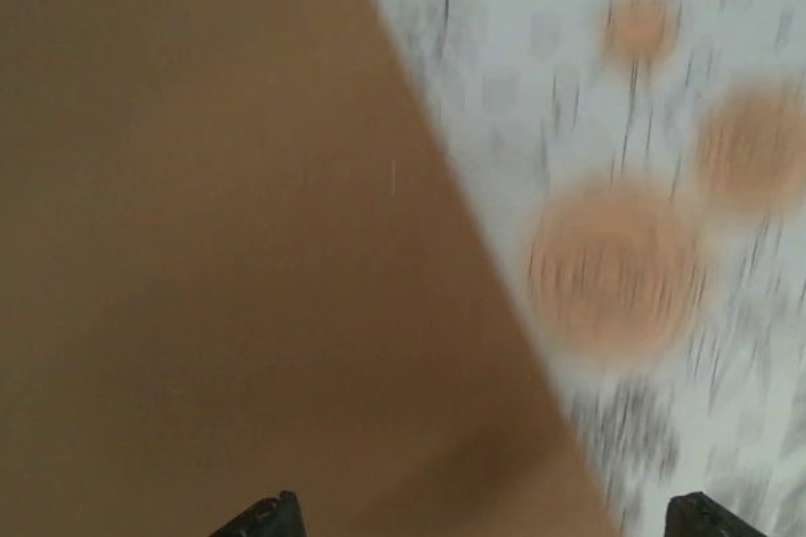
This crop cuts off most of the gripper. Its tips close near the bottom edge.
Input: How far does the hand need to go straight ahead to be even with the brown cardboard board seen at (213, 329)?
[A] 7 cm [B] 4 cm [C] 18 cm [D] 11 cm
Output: B
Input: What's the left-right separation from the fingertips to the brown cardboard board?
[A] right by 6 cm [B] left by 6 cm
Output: B
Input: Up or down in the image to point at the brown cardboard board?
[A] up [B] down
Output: A
